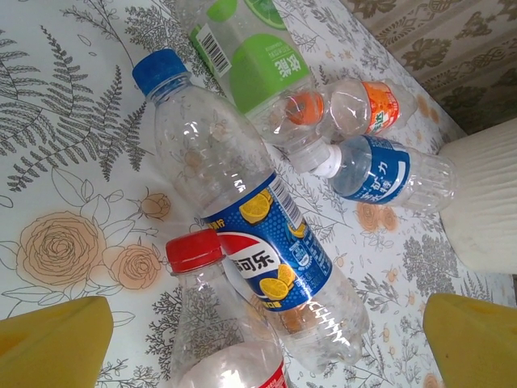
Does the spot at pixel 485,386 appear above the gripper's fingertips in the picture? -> no
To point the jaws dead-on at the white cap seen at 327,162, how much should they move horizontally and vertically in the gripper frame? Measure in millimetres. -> right by 56 mm and down by 23 mm
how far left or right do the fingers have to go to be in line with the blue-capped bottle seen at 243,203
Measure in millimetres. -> left by 12 mm
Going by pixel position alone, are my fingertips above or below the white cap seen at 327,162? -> below
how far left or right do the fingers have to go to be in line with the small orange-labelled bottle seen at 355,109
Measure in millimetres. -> right by 86 mm
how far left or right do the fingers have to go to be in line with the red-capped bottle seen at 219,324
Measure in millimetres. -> left by 24 mm
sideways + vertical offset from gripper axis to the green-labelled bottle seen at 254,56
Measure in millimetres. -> left by 7 mm and up by 63 mm
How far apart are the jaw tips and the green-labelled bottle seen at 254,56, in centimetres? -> 17.7 cm
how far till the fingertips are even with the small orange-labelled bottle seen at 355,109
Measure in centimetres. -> 23.1 cm
